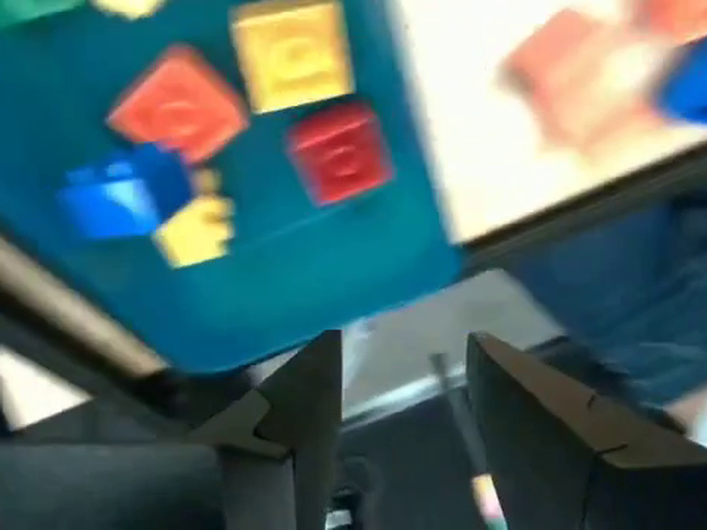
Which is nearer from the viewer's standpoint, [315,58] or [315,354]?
[315,354]

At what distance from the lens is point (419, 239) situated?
0.677ft

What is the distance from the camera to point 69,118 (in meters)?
0.178

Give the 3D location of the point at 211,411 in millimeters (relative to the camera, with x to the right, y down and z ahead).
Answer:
(-85, 88, 283)

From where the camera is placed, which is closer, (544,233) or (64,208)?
(64,208)

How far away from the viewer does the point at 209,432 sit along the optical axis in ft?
0.200

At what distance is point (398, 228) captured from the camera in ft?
0.713

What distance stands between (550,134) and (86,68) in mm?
208

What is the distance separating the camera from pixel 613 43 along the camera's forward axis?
21.2 cm

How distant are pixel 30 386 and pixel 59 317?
6.5 centimetres

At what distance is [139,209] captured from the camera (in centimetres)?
16.0

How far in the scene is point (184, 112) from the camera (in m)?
0.169

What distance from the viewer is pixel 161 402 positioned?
1.019 feet

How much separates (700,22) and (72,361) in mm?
338

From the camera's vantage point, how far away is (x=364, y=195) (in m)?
0.237

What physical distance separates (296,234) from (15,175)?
0.124 metres

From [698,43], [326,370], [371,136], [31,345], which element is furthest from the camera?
[31,345]

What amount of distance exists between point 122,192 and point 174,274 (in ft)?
0.267

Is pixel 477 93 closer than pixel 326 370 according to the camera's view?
No

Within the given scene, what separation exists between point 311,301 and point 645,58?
19.1 cm

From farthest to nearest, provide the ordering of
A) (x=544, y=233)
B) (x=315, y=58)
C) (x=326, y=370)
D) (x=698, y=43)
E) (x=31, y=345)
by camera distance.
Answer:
(x=544, y=233) > (x=31, y=345) > (x=698, y=43) > (x=315, y=58) > (x=326, y=370)

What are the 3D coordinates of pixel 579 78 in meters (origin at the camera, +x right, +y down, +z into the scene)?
(0.097, -0.080, 0.206)

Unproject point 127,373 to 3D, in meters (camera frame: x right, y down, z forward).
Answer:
(-0.143, 0.069, 0.298)
